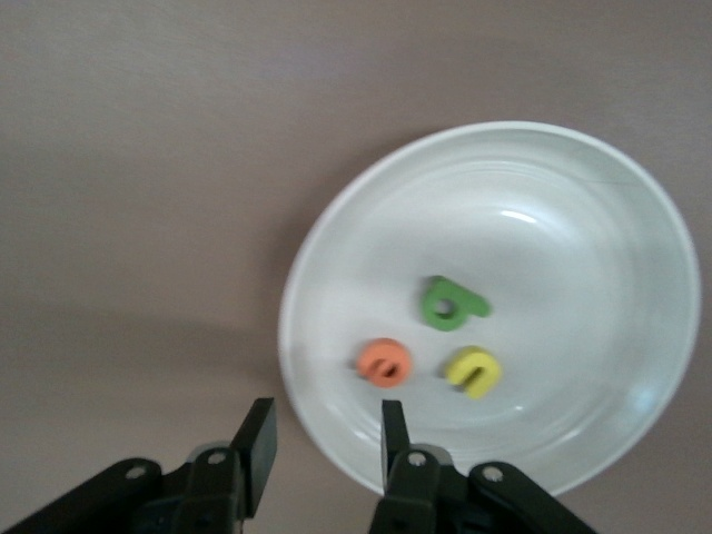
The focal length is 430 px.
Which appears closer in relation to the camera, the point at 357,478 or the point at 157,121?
the point at 157,121

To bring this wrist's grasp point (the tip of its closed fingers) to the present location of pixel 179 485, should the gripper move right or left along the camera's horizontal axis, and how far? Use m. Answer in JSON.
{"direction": "left", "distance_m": 0.035}

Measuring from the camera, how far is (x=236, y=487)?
10.3 cm

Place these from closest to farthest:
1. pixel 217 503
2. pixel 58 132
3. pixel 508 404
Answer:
pixel 217 503 < pixel 58 132 < pixel 508 404

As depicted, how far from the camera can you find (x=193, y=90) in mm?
194

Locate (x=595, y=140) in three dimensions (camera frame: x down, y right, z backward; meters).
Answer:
(-0.054, 0.100, -0.180)

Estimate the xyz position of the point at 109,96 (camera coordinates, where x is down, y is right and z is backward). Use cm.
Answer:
(-7.8, -11.3, -19.4)

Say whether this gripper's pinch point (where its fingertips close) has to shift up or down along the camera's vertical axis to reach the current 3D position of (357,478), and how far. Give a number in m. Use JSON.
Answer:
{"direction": "down", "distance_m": 0.048}

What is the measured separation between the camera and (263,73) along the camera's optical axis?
194 millimetres

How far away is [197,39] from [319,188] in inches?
3.32

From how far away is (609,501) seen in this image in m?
0.260

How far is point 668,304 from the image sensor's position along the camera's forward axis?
20.9 centimetres

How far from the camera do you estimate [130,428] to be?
23.7cm

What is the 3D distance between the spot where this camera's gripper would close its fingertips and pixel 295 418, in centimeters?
8.3

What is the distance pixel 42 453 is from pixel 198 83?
0.720 ft

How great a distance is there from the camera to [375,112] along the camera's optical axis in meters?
0.200

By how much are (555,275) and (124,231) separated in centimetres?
21.6

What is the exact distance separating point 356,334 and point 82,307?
0.462ft

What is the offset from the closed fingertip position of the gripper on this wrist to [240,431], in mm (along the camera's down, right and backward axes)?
(-10, -25, 32)

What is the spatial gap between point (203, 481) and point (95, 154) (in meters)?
0.166

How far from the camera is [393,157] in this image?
7.04 inches

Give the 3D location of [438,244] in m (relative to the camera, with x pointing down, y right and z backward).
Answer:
(-0.012, 0.039, -0.212)

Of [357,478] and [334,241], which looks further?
[357,478]

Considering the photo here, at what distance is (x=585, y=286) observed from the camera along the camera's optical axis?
0.220 metres

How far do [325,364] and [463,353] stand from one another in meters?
0.072

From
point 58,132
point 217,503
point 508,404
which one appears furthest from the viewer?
point 508,404

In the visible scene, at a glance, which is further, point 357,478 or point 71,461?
point 71,461
